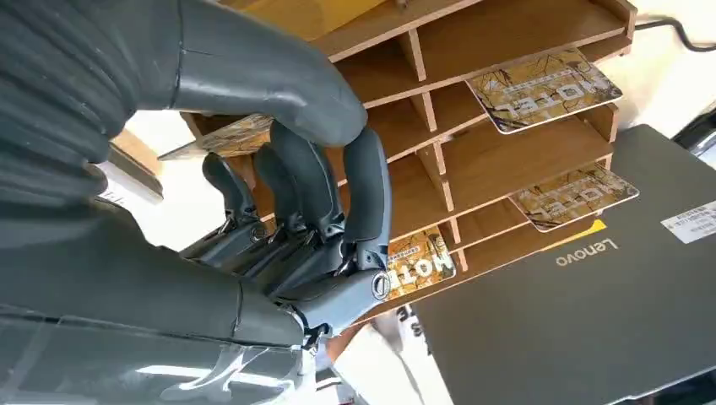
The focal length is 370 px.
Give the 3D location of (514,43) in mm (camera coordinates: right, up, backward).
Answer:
(72, 75, -168)

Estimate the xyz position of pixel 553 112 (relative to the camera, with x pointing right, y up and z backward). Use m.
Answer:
(0.080, 0.038, -0.150)

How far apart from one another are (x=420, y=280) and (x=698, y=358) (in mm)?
243

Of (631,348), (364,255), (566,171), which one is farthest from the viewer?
(631,348)

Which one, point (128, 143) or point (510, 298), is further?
point (510, 298)

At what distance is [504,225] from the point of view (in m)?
0.22

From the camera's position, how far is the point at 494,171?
21.2cm

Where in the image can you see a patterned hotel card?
(221,139)

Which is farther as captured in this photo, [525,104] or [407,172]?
[407,172]

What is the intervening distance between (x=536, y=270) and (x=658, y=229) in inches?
4.87

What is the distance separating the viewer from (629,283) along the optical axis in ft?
1.06

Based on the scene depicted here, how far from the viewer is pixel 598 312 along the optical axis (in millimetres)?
313

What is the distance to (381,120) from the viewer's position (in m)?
0.19

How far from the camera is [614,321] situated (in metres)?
0.31

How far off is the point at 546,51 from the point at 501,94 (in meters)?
0.03

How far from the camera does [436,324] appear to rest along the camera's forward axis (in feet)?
1.11

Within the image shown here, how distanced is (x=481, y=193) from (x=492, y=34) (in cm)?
8.2

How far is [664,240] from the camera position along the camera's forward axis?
0.34m
